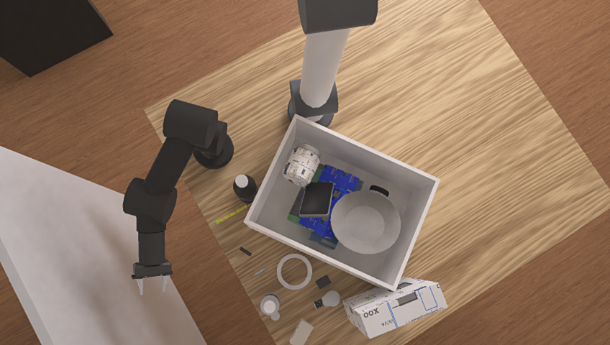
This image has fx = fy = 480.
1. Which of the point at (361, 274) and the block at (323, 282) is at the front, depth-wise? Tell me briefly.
The point at (361, 274) is in front.
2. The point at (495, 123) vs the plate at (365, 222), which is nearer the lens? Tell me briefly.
The plate at (365, 222).
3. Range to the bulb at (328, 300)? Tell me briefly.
That's 1.31 m.
